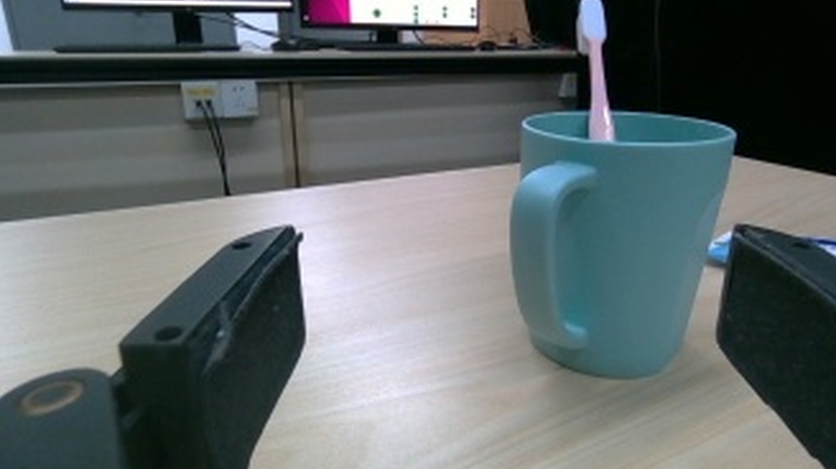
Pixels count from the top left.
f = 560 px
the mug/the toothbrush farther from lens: toothbrush
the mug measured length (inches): 4.9
